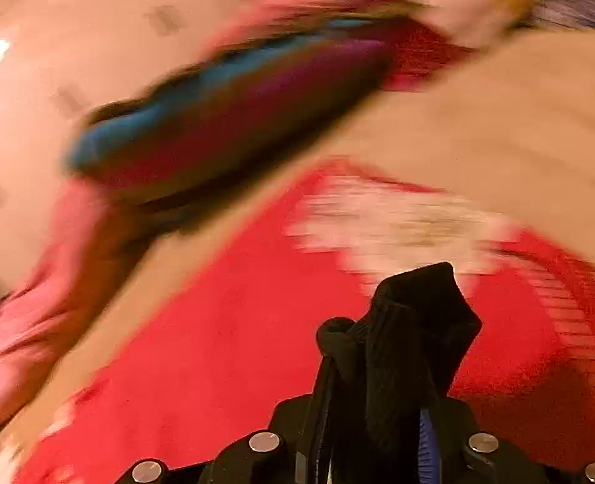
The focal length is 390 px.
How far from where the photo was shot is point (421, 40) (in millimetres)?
529

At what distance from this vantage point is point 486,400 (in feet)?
0.526

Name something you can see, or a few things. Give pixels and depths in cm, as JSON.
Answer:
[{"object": "red blanket", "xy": [220, 367], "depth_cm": 30.7}, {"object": "striped pillow", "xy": [238, 110], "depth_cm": 53.8}]

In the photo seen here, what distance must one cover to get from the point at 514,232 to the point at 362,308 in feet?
0.376

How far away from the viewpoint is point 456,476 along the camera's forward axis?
6.1cm

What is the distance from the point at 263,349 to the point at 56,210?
2.176 ft

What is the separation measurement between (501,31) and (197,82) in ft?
1.572

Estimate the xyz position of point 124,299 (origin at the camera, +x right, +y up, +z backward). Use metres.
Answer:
(-0.313, -0.094, -0.639)

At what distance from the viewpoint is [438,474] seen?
6.2 cm

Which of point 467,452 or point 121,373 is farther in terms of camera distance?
point 121,373

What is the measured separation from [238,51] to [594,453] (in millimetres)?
611

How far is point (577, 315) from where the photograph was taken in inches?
6.18

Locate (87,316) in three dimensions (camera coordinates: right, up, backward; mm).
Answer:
(-428, -134, -682)

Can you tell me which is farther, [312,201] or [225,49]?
[225,49]

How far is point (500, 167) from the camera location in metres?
0.282

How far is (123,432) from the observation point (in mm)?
332

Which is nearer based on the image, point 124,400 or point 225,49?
point 124,400

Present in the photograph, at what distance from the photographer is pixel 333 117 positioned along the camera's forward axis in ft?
1.940
